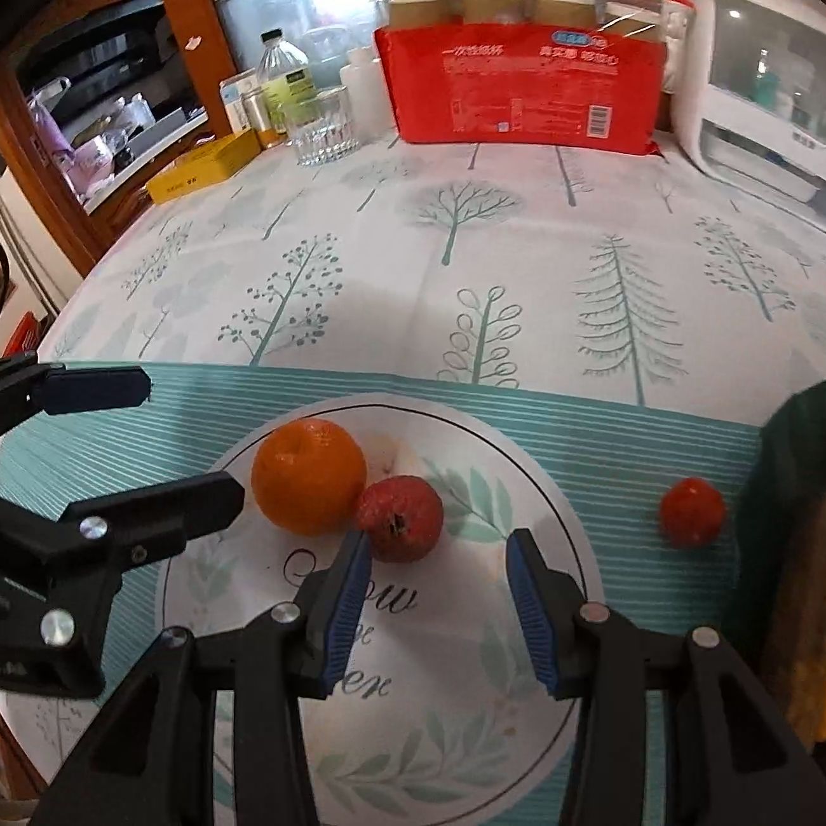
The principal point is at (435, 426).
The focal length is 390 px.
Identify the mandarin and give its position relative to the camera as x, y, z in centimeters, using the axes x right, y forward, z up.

(-4.5, 12.9, -1.3)

